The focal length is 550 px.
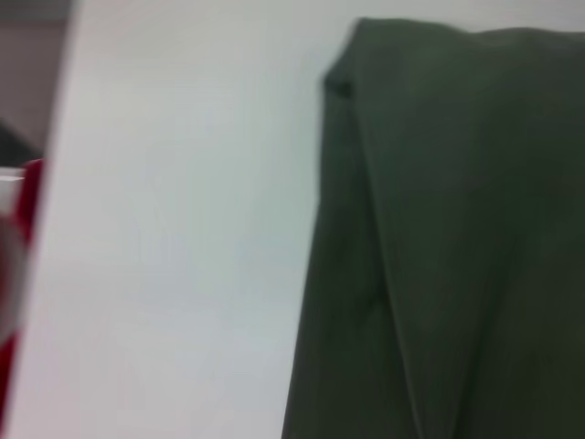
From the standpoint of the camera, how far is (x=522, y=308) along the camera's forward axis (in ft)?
0.884

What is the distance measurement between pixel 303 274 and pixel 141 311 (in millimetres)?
82

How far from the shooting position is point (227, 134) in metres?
0.305

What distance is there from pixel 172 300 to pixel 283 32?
0.544 feet

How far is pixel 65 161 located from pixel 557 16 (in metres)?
0.292

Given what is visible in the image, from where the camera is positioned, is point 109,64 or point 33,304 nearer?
point 33,304

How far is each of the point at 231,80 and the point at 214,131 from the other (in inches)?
1.30

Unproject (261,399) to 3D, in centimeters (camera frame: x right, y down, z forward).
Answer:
(-1.7, 8.4, 26.4)

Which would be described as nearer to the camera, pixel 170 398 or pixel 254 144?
pixel 170 398

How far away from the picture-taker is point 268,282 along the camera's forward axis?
28.1 centimetres

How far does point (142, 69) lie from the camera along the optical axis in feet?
1.036

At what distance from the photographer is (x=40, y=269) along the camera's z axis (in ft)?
0.930

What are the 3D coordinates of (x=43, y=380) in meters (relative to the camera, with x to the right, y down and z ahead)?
(-0.122, 0.076, 0.268)

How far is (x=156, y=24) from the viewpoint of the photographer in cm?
32.4

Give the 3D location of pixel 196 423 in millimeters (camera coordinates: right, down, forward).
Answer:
(-48, 95, 261)

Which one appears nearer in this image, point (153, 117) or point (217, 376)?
point (217, 376)

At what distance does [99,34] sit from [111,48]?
0.040ft

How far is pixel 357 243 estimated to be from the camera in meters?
0.284

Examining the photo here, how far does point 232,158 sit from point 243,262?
0.192 ft

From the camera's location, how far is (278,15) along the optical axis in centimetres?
32.8

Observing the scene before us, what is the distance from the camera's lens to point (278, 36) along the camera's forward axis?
0.323 meters
